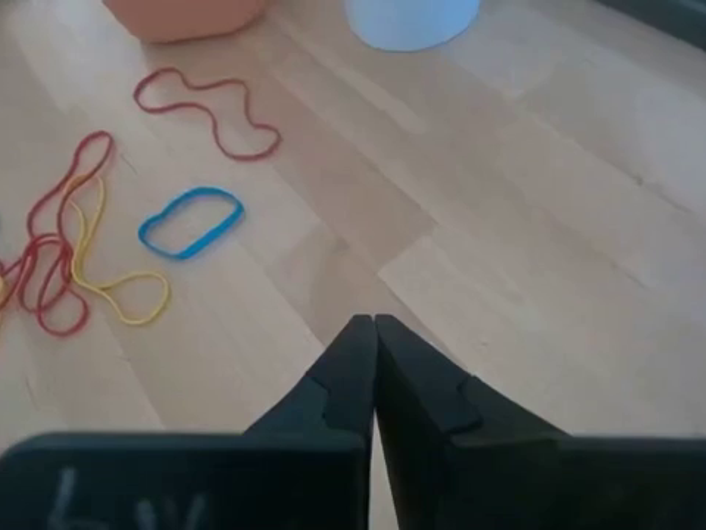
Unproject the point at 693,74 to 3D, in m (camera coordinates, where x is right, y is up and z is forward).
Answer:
(0.201, 0.113, 0.293)

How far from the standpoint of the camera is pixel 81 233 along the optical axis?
0.314m

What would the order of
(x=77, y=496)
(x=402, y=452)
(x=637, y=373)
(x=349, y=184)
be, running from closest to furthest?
(x=77, y=496) → (x=402, y=452) → (x=637, y=373) → (x=349, y=184)

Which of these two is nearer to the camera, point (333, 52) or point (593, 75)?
point (593, 75)

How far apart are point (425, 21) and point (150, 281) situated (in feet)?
0.808

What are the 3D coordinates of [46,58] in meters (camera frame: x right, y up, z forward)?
(-0.275, 0.185, 0.408)

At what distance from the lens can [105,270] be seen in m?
0.298

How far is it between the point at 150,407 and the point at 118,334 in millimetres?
51

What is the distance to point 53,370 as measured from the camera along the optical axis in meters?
0.273

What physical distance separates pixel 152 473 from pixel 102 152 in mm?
370

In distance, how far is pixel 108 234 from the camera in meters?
0.310

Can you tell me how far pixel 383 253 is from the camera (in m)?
0.274

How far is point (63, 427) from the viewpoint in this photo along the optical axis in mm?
256

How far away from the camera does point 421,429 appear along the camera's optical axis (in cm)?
7.2

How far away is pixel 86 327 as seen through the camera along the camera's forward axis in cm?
28.2

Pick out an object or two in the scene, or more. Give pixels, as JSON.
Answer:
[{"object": "bands", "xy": [78, 265]}]

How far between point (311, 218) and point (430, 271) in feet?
0.261

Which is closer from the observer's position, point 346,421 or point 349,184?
point 346,421
